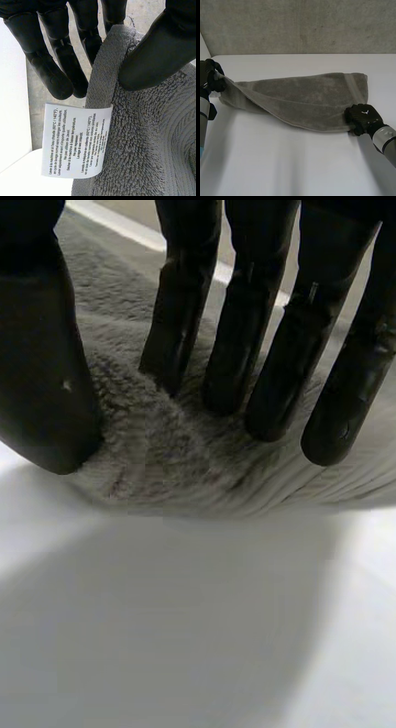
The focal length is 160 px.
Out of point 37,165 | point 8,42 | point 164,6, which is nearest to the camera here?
point 37,165

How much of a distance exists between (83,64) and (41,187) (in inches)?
17.47

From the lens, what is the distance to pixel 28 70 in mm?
655

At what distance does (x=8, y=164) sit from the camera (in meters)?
0.487

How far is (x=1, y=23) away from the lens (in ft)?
1.659

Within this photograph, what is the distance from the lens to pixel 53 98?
0.651 m

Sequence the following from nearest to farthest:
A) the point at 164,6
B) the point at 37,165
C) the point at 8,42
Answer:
the point at 37,165, the point at 8,42, the point at 164,6

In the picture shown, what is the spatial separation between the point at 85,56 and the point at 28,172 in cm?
44.1

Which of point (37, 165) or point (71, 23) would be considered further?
point (71, 23)

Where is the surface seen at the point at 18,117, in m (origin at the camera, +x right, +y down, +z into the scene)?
(-0.273, 0.067, 0.566)

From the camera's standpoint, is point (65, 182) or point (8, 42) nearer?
point (65, 182)

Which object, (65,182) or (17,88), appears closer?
(65,182)

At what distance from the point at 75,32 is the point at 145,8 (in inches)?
11.61

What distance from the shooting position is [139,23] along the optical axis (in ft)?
2.053

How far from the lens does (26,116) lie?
0.624 m

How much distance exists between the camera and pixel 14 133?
0.533 metres

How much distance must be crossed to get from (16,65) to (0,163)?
1.047ft

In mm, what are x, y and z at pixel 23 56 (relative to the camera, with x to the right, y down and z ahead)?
(-284, -160, 628)

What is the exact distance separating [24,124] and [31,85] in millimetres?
155

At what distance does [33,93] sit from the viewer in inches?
25.81

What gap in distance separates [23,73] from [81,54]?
232mm

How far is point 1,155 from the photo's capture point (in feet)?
1.522

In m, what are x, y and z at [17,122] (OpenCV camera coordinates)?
(-0.272, 0.084, 0.555)
